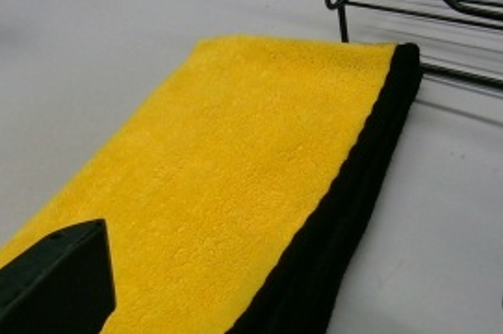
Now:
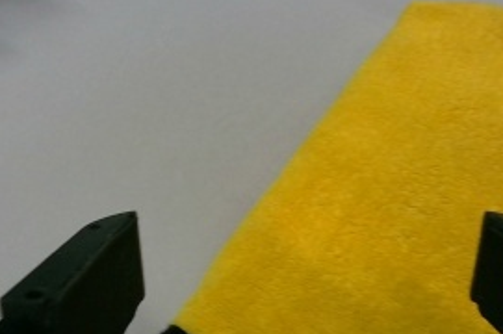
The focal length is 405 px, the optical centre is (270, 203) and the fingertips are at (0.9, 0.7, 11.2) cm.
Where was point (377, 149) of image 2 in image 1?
[146, 144]
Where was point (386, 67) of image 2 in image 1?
[167, 88]
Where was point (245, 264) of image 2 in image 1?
[36, 233]
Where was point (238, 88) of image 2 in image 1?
[78, 122]
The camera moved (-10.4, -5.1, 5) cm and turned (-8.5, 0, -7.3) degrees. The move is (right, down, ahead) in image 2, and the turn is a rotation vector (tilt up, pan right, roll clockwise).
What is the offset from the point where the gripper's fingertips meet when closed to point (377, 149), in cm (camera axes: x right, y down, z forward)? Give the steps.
In image 1: (146, 144)
Lens distortion: small
With the camera's turn undone = (146, 144) rotated by (8.5, 0, 7.3) degrees = (154, 65)
Shift in x = 154 - 377 = -223 px
Pixels from centre = 154 - 270 = -116 px
Depth = (focal length * move right - pixels from centre * move ahead) / shift = (405 * (-10.4) - (-116) * 5) / (-223) = (-4212 - (-580)) / (-223) = -3632 / (-223) = 16.3 cm
Right of the camera = (x - centre x) * depth / focal length = (377 - 270) * 16.3 / 405 = 4.3 cm
Down from the camera = (y - centre y) * depth / focal length = (149 - 203) * 16.3 / 405 = -2.2 cm
Offset = (right, down, depth) - fingertips = (4.3, -2.2, 16.3) - (0.9, 0.7, 11.2) = (3.4, -2.9, 5.1) cm
Would the fingertips close on that exact spot? no
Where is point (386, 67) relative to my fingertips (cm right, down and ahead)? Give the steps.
In image 1: (167, 88)
Lens distortion: small
With the camera's turn undone = (167, 88) rotated by (8.5, 0, 7.3) degrees = (181, 7)
Shift in x = 181 - 386 = -205 px
Pixels from centre = 181 - 270 = -89 px
Depth = (focal length * move right - pixels from centre * move ahead) / shift = (405 * (-10.4) - (-89) * 5) / (-205) = (-4212 - (-445)) / (-205) = -3767 / (-205) = 18.4 cm
Right of the camera = (x - centre x) * depth / focal length = (386 - 270) * 18.4 / 405 = 5.3 cm
Down from the camera = (y - centre y) * depth / focal length = (67 - 203) * 18.4 / 405 = -6.2 cm
Offset = (right, down, depth) - fingertips = (5.3, -6.2, 18.4) - (0.9, 0.7, 11.2) = (4.4, -6.9, 7.2) cm
Would the fingertips close on that exact spot? no
